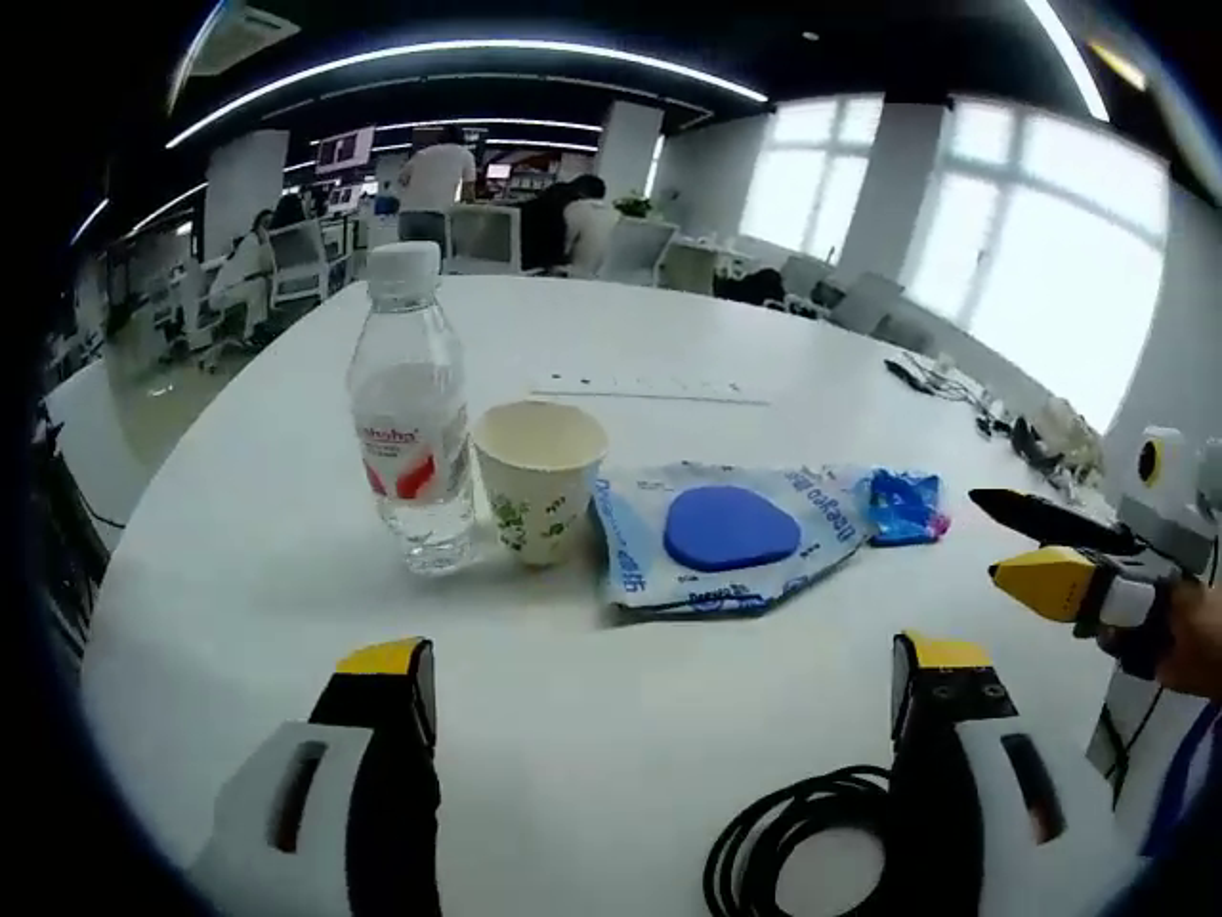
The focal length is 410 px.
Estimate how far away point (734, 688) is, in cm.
19.5
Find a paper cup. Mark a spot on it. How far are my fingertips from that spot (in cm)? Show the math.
Where the fingertips would meet: pixel (643, 628), depth: about 12.4 cm
Paper cup: pixel (541, 449), depth: about 22.6 cm
Ahead = object depth - fingertip depth = 22.6 - 12.4 = 10.2 cm
Right of the fingertips: about -6.0 cm
Down from the fingertips: about -6.3 cm
Distance = sqrt(ahead^2 + right^2 + down^2) = sqrt(10.2^2 + (-6.0)^2 + (-6.3)^2) = 13.4 cm
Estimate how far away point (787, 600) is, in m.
0.25
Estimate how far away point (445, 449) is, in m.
0.17
